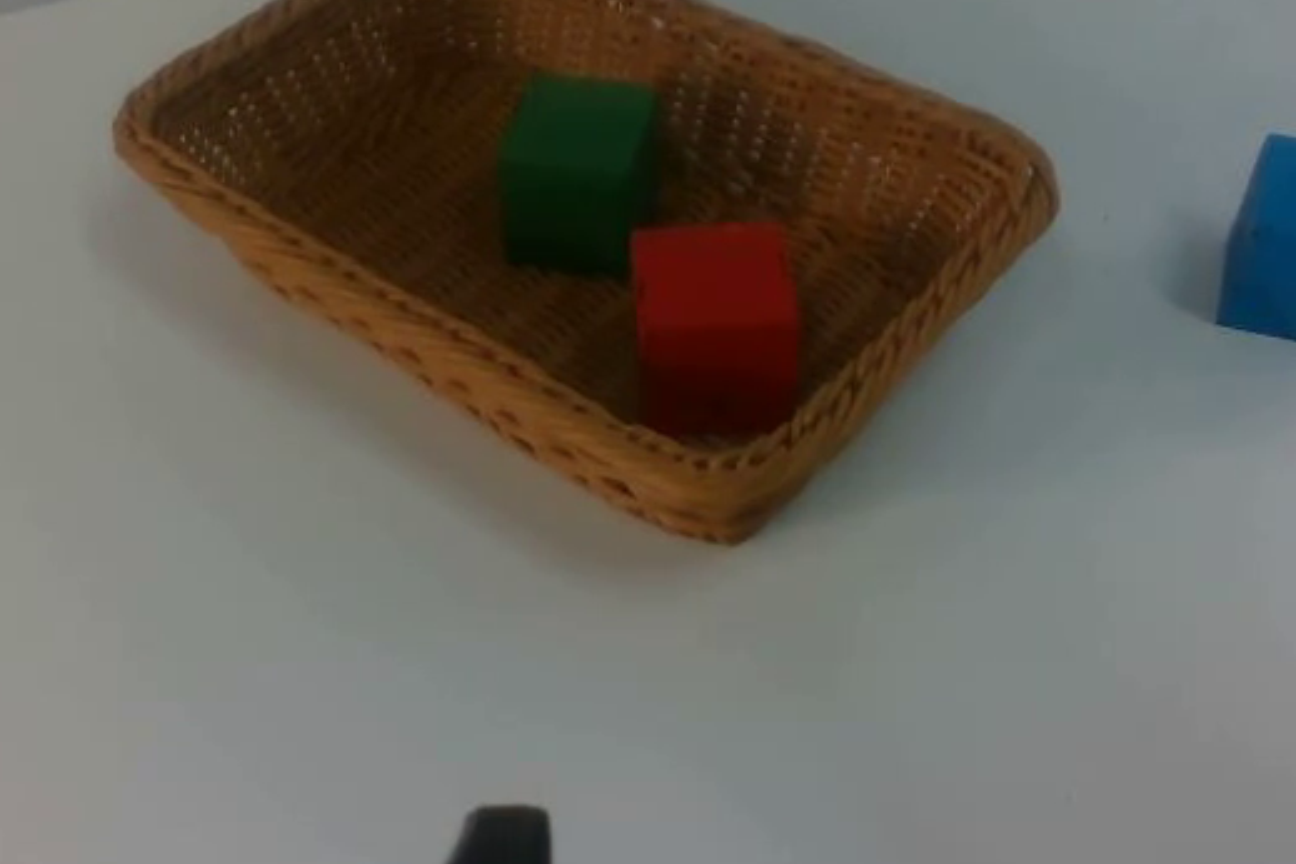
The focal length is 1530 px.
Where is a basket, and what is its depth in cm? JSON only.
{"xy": [325, 136], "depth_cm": 60.8}
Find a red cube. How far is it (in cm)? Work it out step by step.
Position in the image: (715, 288)
Endpoints: (711, 225), (724, 434)
Size in pixels = sqrt((724 - 711)^2 + (434 - 225)^2) = 209 px
Physical size ≈ 6.8 cm
Distance = focal length * physical size / size in pixels = 1530 * 6.8 / 209 = 49.8 cm
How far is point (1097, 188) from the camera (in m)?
0.598
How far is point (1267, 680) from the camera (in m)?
0.454
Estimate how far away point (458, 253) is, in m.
0.572
